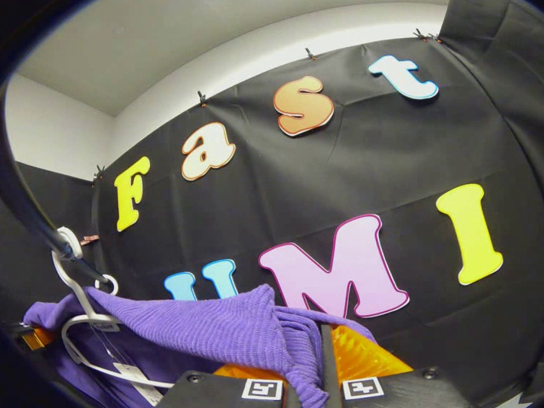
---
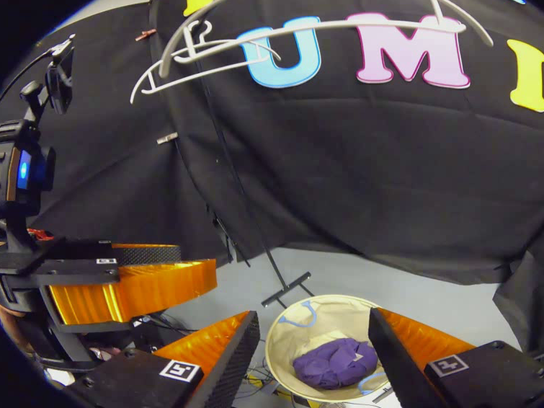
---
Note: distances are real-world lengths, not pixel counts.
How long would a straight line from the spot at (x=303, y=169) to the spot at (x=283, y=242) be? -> 21.1 in
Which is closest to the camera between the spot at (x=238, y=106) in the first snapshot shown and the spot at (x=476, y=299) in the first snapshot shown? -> the spot at (x=476, y=299) in the first snapshot shown
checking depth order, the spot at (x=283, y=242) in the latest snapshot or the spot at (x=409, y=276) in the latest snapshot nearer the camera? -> the spot at (x=409, y=276) in the latest snapshot
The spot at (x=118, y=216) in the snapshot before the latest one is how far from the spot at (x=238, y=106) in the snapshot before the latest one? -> 29.8 in
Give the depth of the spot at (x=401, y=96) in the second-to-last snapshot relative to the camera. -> 23.2 in
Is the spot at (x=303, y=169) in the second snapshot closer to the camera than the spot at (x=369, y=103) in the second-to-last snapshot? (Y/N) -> N
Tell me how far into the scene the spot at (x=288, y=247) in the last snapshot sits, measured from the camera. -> 51.2 in
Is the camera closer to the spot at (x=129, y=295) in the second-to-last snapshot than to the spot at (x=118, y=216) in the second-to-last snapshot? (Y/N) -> Y
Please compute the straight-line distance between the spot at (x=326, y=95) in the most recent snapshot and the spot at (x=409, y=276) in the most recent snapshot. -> 40.0 in
